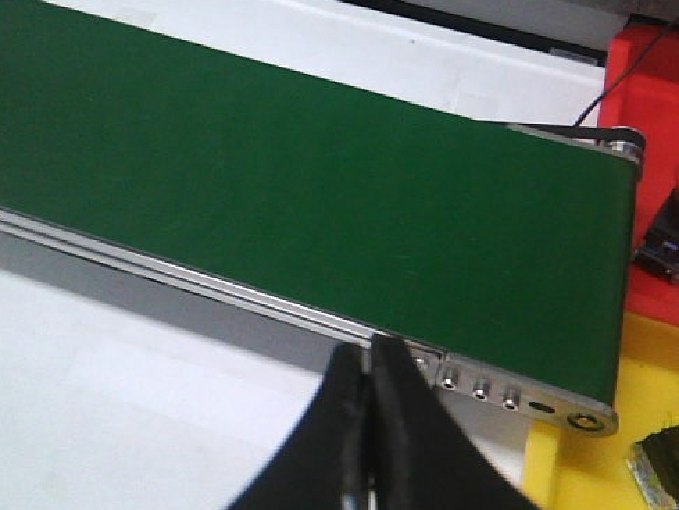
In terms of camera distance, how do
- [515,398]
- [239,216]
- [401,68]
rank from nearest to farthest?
1. [515,398]
2. [239,216]
3. [401,68]

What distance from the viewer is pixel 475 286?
33.1 centimetres

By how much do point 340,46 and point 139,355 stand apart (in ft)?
0.927

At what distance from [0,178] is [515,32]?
0.387 meters

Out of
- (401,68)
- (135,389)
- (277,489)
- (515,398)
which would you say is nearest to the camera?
(277,489)

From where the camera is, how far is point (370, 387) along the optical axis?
9.7 cm

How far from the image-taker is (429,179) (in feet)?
1.200

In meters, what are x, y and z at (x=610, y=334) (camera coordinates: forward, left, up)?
(0.319, -0.126, -0.037)

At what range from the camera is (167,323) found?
39.4cm

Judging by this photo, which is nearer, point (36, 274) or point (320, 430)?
point (320, 430)

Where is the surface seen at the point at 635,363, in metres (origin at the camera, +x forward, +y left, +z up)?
(0.385, -0.166, -0.060)

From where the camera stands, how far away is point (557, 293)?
33.0cm

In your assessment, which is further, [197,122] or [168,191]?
[197,122]

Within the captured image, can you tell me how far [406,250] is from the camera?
1.118ft

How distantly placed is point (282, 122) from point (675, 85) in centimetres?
31.8

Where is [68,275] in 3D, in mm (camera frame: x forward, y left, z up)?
(409, 158, -12)

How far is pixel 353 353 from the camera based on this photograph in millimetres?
107

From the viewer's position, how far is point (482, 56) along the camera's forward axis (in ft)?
1.725

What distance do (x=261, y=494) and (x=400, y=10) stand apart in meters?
0.532

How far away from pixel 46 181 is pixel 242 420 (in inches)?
6.25

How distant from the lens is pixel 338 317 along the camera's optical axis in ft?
1.054

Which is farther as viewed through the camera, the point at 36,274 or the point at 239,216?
the point at 36,274
